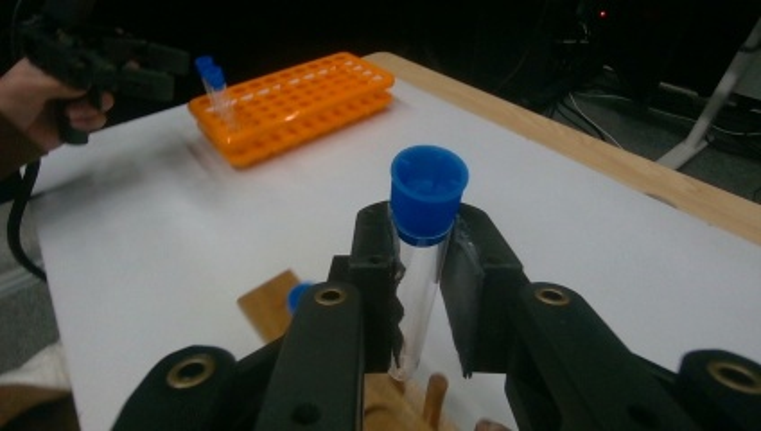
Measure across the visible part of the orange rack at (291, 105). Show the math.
True size ≈ 24.7 cm
Edge pixels: (206, 137), (392, 75)
Size in the image = √((392 − 206)² + (137 − 75)²) = 196 px
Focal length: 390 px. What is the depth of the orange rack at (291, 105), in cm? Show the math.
Depth = focal length × true size / size in the image = 390 × 24.7 / 196 = 49.1 cm
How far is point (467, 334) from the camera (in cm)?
8.0
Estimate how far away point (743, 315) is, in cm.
29.4
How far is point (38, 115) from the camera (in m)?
0.366
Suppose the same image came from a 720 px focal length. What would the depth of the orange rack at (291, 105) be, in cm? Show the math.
Depth = focal length × true size / size in the image = 720 × 24.7 / 196 = 90.7 cm
